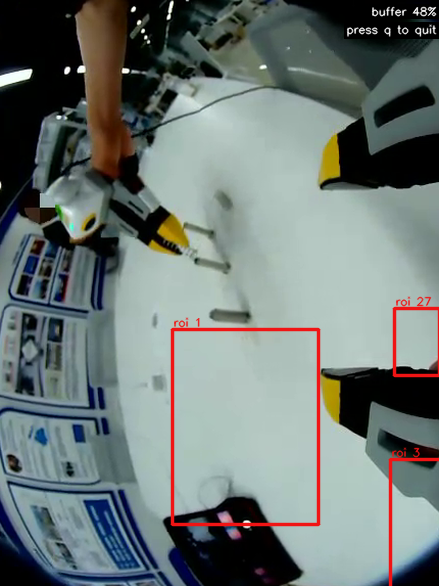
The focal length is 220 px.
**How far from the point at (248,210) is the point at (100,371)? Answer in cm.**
100.2 cm

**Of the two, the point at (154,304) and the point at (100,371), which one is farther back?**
the point at (100,371)

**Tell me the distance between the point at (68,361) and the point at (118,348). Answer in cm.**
124.4 cm

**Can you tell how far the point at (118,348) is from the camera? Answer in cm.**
93.8 cm

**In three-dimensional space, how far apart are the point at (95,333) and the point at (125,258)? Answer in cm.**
43.0 cm

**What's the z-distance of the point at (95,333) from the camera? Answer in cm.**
99.0 cm

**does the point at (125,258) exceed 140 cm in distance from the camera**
no

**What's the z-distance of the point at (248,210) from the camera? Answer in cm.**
31.4 cm

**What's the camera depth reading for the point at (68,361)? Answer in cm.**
163.4 cm

